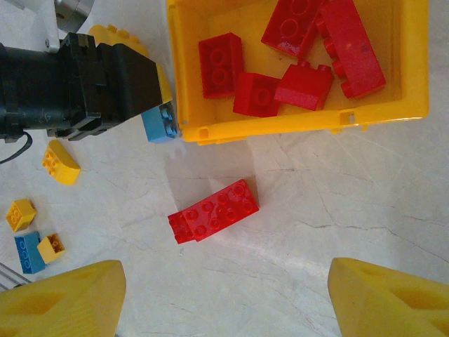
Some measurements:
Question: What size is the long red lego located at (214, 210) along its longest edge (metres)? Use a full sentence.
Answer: The longest side of the long red lego located at (214, 210) is approximately 0.063 m.

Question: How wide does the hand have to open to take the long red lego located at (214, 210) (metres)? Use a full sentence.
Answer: The long red lego located at (214, 210) measures 0.031 m across.

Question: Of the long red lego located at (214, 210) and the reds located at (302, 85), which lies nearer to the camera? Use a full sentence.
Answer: Of the long red lego located at (214, 210) and the reds located at (302, 85), the shallower in depth is the reds.

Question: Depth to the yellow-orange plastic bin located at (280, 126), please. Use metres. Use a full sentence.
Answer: The camera is separated from the yellow-orange plastic bin located at (280, 126) by 0.161 m.

